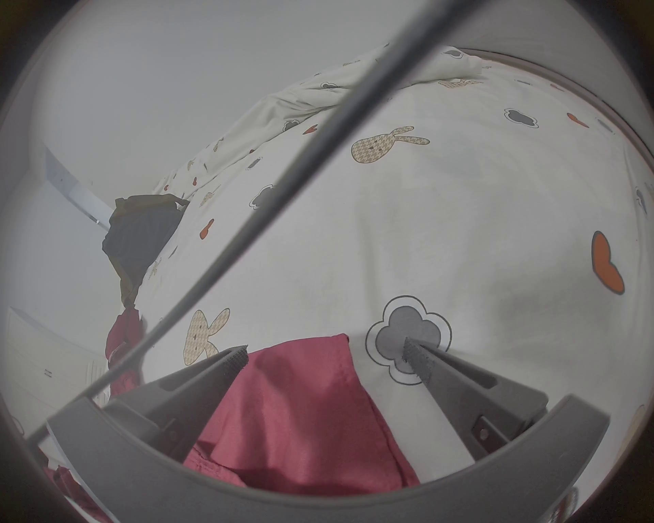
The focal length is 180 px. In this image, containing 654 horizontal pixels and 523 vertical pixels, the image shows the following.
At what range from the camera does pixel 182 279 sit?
0.230 metres

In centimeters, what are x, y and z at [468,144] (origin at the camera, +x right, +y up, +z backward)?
(12.7, 10.4, -11.2)

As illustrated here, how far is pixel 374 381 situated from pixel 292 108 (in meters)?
0.526

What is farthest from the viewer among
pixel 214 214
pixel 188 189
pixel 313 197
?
pixel 188 189

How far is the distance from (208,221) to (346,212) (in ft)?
0.936

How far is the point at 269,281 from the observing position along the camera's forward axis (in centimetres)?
13.5

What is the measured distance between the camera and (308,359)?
8.4 centimetres

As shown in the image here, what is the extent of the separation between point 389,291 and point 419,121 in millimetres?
207

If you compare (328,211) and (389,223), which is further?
(328,211)

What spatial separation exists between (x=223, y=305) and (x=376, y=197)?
0.532 feet

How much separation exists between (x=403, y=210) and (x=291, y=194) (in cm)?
12.6

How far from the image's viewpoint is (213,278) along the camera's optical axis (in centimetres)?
18.0

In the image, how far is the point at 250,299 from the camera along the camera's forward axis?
0.444ft

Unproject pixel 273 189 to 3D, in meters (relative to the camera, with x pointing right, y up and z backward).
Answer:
(-0.070, 0.094, -0.218)

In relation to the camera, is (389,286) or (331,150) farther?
(331,150)

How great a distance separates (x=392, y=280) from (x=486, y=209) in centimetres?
7.6

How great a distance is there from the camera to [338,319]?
96mm

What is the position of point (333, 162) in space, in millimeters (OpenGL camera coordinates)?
(8, 112, -184)

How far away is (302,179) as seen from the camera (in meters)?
0.193

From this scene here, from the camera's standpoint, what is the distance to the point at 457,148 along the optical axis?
4.55 inches

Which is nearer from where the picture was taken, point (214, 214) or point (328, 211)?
point (328, 211)

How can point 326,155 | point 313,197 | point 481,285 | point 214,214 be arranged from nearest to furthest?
point 481,285, point 313,197, point 326,155, point 214,214

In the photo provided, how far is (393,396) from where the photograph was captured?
6.5 centimetres
